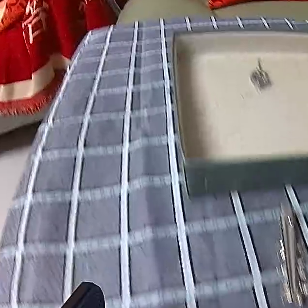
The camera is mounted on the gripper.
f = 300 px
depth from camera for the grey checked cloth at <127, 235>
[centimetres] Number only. 19.0
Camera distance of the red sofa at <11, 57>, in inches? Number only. 32.7
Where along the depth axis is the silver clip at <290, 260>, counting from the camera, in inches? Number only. 5.9
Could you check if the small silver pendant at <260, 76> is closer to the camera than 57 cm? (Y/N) Y
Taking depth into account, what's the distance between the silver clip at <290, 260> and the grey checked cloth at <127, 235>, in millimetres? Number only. 104
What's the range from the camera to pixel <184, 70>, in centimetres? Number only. 31.5
